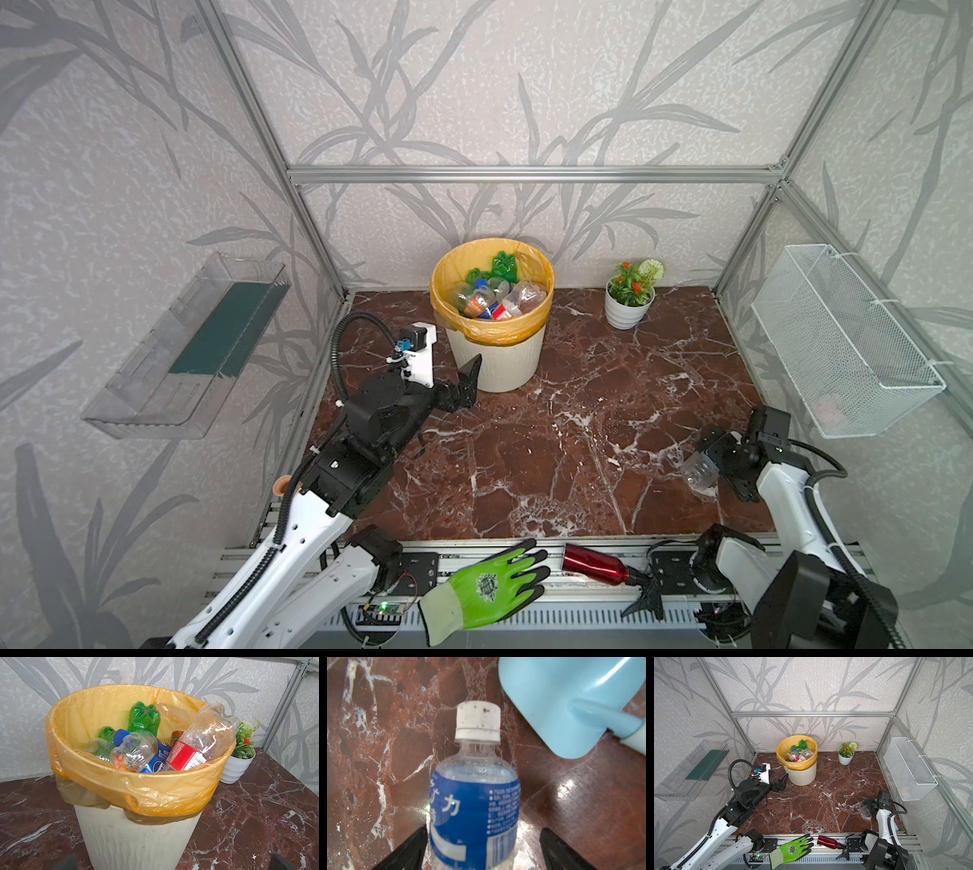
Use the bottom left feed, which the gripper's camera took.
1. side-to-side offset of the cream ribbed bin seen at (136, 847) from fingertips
Roughly 4.8 cm left for the cream ribbed bin seen at (136, 847).
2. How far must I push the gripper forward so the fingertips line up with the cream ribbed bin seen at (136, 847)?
About 12.9 cm, forward only.
